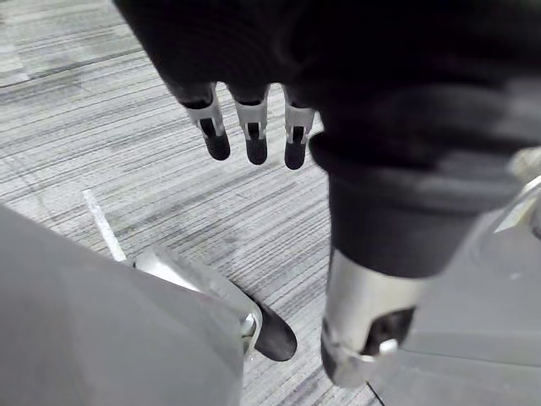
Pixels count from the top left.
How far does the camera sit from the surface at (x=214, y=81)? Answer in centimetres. The depth is 7.4cm.
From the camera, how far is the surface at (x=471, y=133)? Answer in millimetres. It's about 52mm away.
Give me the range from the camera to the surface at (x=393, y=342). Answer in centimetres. Roughly 9.4cm from the viewpoint.
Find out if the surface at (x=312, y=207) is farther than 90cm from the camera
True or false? false
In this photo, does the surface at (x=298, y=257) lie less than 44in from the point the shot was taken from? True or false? true
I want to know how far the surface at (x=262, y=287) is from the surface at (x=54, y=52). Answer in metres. I'd say 0.734m.
